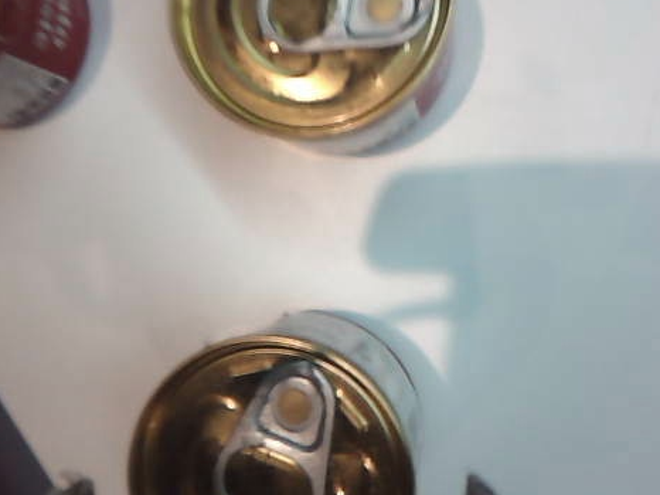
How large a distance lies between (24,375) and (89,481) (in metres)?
0.03

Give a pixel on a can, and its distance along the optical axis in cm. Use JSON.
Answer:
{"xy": [274, 460], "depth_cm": 12.2}

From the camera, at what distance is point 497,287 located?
0.15m

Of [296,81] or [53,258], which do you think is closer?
[296,81]

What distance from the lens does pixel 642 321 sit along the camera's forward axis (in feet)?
0.47

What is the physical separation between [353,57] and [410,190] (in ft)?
0.14

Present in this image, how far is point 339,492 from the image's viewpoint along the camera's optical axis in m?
0.12

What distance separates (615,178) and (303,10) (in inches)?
3.08

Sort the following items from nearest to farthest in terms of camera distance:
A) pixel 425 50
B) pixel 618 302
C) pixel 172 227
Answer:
pixel 425 50 → pixel 618 302 → pixel 172 227

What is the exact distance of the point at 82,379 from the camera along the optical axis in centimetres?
17.1

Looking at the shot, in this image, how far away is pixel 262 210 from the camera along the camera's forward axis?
0.16m

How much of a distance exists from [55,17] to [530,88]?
11.2 cm

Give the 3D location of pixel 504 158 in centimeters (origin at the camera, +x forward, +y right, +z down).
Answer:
(14.8, 4.1, -2.1)

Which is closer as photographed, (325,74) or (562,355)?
(325,74)

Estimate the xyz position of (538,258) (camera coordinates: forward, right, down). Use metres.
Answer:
(0.147, 0.048, 0.003)

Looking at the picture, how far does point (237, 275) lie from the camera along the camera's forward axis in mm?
162

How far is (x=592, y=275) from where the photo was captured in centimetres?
14.5

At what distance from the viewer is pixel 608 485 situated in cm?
14.5
